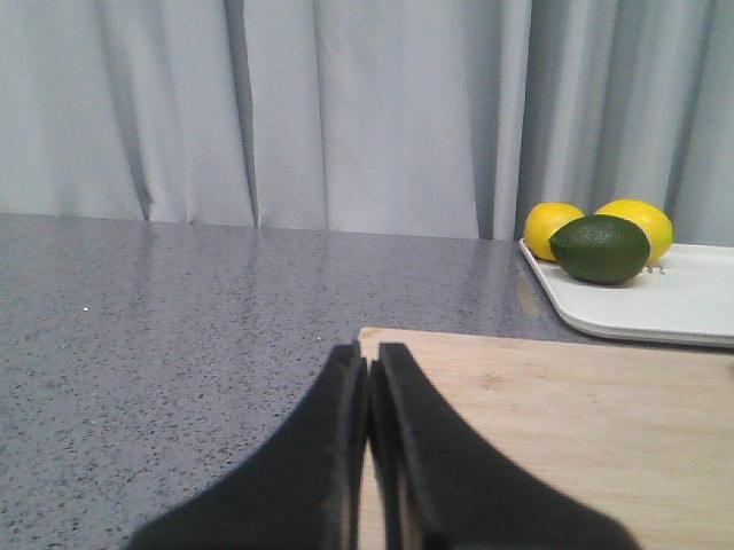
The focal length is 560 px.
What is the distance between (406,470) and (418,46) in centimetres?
62.1

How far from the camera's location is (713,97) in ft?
2.204

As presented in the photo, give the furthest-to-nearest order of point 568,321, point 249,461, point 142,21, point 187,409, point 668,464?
point 142,21 > point 568,321 > point 187,409 > point 668,464 > point 249,461

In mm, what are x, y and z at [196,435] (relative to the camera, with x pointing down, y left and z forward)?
(94, 87, 286)

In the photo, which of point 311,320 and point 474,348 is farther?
point 311,320

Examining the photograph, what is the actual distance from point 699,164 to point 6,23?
829mm

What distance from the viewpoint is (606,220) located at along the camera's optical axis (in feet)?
1.721

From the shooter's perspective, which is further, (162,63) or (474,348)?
(162,63)

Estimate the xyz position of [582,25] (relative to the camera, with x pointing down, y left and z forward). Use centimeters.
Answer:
(-25.1, -24.0, 63.5)

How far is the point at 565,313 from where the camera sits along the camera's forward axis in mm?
435

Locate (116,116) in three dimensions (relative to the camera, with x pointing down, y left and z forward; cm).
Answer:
(-15.7, 29.7, 66.8)

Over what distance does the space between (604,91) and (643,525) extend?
1.937 ft

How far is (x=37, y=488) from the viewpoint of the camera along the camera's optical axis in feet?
0.805

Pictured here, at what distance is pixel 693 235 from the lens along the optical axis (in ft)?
2.331

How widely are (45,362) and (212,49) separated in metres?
0.412

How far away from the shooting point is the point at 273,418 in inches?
11.94

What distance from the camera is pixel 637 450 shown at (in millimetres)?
264

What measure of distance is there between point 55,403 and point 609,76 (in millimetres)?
668

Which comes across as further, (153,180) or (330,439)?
(153,180)

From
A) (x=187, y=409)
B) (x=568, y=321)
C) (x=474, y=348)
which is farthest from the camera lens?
(x=568, y=321)

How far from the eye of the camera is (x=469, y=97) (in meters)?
0.653

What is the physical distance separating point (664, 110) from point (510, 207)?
20.4cm

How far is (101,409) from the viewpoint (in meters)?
0.306
